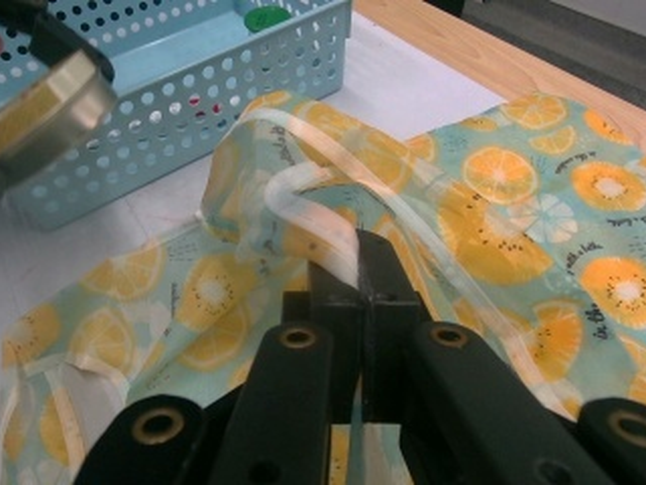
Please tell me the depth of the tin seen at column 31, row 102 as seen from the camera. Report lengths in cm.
15.6cm
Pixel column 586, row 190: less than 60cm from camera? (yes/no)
yes
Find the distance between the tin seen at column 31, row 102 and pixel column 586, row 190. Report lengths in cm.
31.9cm
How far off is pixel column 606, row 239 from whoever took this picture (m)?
0.277m
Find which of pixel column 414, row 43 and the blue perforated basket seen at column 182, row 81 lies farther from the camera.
pixel column 414, row 43
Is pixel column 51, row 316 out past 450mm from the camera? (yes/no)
no
